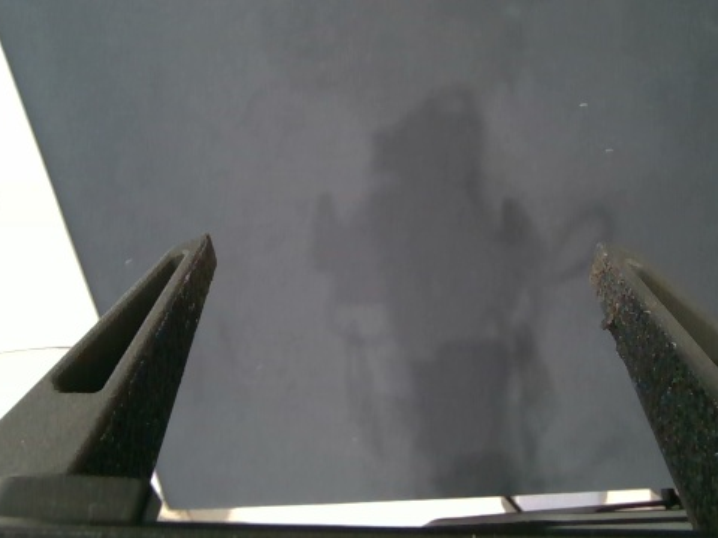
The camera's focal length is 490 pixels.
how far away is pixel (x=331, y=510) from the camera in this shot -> Pixel (x=331, y=510) appears at a camera distance of 361 millimeters.
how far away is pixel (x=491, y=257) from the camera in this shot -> Pixel (x=491, y=257) appears at a camera distance of 285 millimeters.
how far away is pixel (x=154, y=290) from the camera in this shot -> Pixel (x=154, y=290) appears at a camera distance of 102 millimeters.
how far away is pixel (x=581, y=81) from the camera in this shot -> Pixel (x=581, y=81) appears at a camera distance of 250 millimeters.
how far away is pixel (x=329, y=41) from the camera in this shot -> Pixel (x=329, y=41) appears at a camera distance of 261 millimeters.
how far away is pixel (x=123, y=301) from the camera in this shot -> Pixel (x=123, y=301) appears at a camera distance of 96 millimeters.
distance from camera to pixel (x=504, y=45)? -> The distance between the lens and pixel (x=504, y=45) is 249 millimeters.
